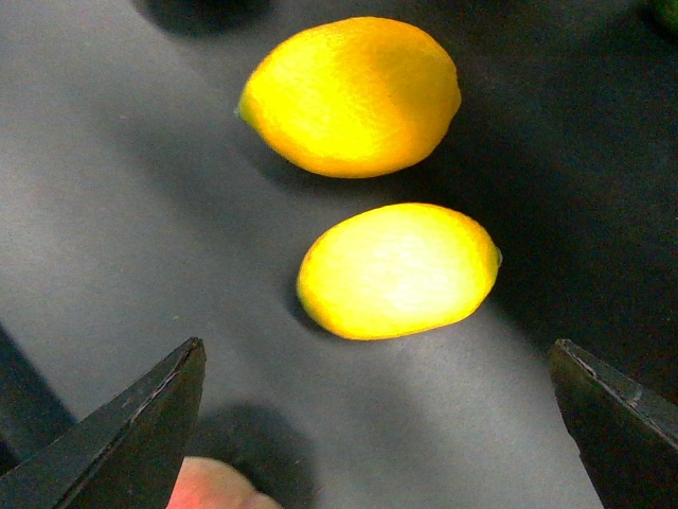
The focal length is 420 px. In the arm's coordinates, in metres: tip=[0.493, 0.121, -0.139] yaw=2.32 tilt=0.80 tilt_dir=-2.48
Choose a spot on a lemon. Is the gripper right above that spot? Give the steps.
Lemon: pixel (356, 98)
Where the gripper would land: (335, 364)
Offset right in the picture ≈ 0.000 m
Offset up in the picture ≈ 0.092 m
Picture right, in the arm's axes = (cos(yaw), sin(yaw)) = (cos(2.32), sin(2.32)) = (-0.681, 0.732)
Picture up, in the arm's axes = (-sin(yaw), cos(yaw)) = (-0.732, -0.681)
Move = offset right × picture right + offset up × picture up = 0.000 × (-0.681, 0.732) + 0.092 × (-0.732, -0.681) = (-0.067, -0.063) m
New position = tip + move = (0.493, 0.121) + (-0.067, -0.063) = (0.426, 0.058) m
Distance to move = √((-0.067)² + (-0.063)²) = 0.092 m
Lined up (within 0.02 m)? 0.092 ≥ 0.02, so no
